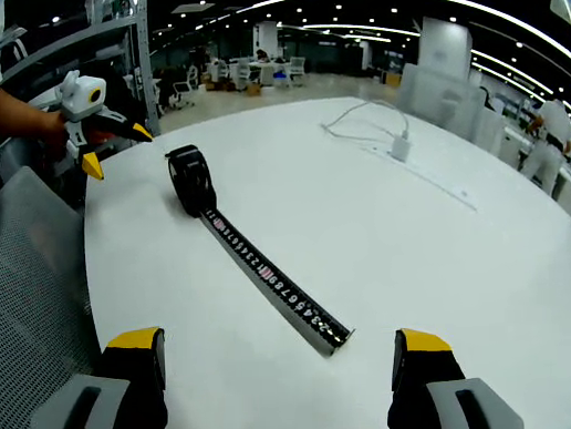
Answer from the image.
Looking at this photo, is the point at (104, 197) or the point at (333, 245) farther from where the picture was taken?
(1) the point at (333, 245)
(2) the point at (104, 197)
2

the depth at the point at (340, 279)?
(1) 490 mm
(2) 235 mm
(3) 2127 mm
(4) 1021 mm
2

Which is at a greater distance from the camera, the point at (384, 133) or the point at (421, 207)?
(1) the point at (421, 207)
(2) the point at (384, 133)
2

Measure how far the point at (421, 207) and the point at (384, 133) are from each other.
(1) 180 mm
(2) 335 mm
2

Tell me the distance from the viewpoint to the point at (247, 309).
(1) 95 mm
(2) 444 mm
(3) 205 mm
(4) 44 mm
3

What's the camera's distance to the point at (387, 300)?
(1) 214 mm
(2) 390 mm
1

